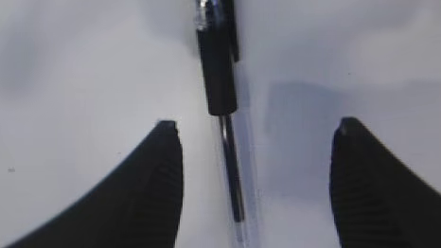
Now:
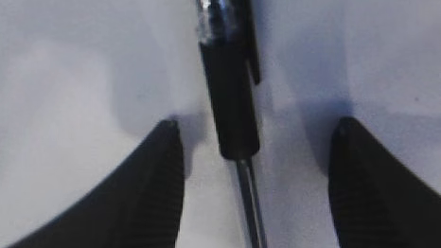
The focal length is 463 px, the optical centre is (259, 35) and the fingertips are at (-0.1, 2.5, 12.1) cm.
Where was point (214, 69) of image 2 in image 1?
[206, 49]
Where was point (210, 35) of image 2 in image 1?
[205, 23]
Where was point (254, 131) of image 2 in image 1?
[234, 96]
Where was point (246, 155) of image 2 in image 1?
[227, 112]
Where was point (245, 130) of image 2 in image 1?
[227, 93]
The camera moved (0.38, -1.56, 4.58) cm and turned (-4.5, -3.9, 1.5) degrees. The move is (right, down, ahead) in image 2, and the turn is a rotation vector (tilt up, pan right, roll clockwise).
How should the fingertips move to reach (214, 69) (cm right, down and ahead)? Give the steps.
Same point in image 1: (206, 49)
Lens distortion: small
Without the rotation = (206, 49) rotated by (4.5, 3.9, -1.5) degrees = (238, 14)
Shift in y = 14 - 69 = -55 px
Pixels from centre = 14 - 35 = -21 px
Depth = (focal length * move down - pixels from centre * move ahead) / shift = (463 * (-1.56) - (-21) * 4.58) / (-55) = (-722.28 - (-96.18)) / (-55) = -626.1 / (-55) = 11.4 cm
Right of the camera = (x - centre x) * depth / focal length = (214 - 259) * 11.4 / 463 = -1.1 cm
Down from the camera = (y - centre y) * depth / focal length = (69 - 35) * 11.4 / 463 = 0.8 cm
From the fingertips = (right, down, depth) - fingertips = (-1.1, 0.8, 11.4) - (-0.1, 2.5, 12.1) = (-1.0, -1.7, -0.7) cm
Would the fingertips close on that exact spot? no
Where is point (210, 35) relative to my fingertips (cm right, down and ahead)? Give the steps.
Same point in image 1: (205, 23)
Lens distortion: small
Without the rotation = (205, 23) rotated by (4.5, 3.9, -1.5) degrees = (236, -12)
Shift in y = -12 - 35 = -47 px
Pixels from centre = -12 - 35 = -47 px
Depth = (focal length * move down - pixels from centre * move ahead) / shift = (463 * (-1.56) - (-47) * 4.58) / (-47) = (-722.28 - (-215.26)) / (-47) = -507.02 / (-47) = 10.8 cm
Right of the camera = (x - centre x) * depth / focal length = (210 - 259) * 10.8 / 463 = -1.1 cm
Down from the camera = (y - centre y) * depth / focal length = (35 - 35) * 10.8 / 463 = 0.0 cm
From the fingertips = (right, down, depth) - fingertips = (-1.1, 0.0, 10.8) - (-0.1, 2.5, 12.1) = (-1.0, -2.5, -1.3) cm
Would the fingertips close on that exact spot? no
